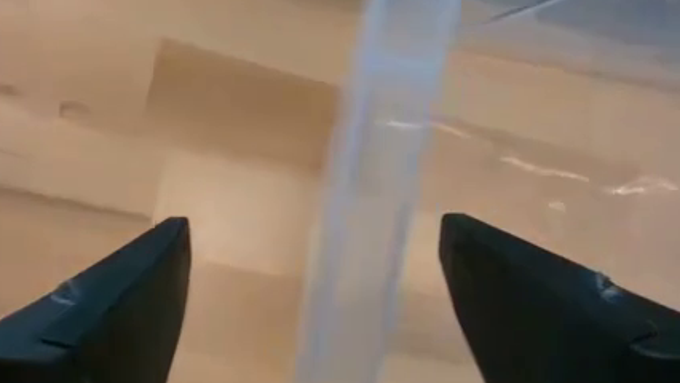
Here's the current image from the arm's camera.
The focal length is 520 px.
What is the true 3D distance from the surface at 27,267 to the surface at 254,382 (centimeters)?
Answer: Just about 11.1 cm.
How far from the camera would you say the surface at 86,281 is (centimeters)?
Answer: The surface at 86,281 sits about 7.3 cm away.
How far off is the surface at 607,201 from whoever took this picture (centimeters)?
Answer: Approximately 25.2 cm.
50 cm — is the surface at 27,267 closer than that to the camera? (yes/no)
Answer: yes
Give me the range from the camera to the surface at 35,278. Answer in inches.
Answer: Depth: 8.3 in.
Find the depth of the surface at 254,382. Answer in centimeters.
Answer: Maybe 23.7 cm.
